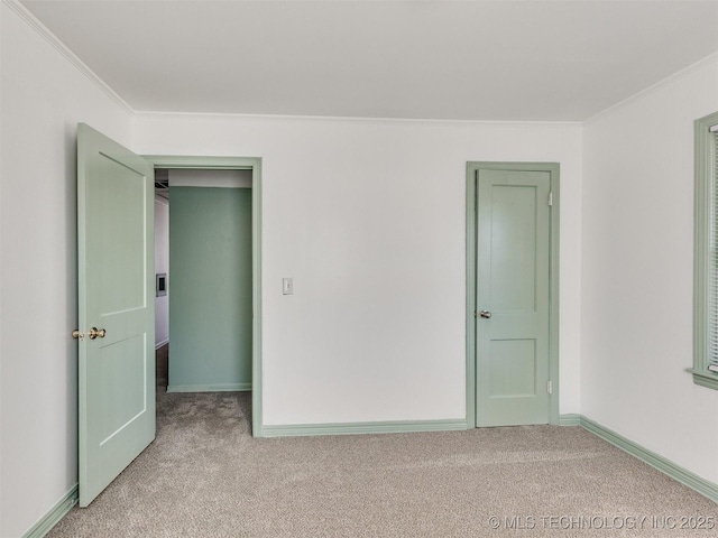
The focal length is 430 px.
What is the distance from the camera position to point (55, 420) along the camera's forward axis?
2156 mm

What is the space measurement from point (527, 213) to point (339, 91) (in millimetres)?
1726

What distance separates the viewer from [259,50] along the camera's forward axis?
225cm

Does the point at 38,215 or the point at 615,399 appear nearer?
the point at 38,215

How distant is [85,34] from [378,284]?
228cm

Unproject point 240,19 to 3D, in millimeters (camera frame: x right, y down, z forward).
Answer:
(-539, -1137, 1970)

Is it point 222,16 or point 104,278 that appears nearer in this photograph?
point 222,16

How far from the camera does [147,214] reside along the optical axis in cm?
297

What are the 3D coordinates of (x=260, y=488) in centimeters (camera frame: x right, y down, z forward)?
(-56, 125, 247)

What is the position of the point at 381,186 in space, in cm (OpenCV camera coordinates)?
(17, -63, 328)

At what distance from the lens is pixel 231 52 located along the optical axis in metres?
2.27

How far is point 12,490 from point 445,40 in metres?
2.83

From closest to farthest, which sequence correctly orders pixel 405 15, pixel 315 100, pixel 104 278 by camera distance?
1. pixel 405 15
2. pixel 104 278
3. pixel 315 100

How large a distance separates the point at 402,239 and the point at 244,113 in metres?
1.49

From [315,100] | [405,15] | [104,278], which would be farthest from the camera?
[315,100]

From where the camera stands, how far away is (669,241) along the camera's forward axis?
2615 mm

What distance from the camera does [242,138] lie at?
10.5ft

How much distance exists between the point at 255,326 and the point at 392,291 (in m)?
1.06

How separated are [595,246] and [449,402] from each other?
64.3 inches

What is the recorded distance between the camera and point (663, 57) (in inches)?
91.7

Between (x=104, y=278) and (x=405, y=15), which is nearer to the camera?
(x=405, y=15)

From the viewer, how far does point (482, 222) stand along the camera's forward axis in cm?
334

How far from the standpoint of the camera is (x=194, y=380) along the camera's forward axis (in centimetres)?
452
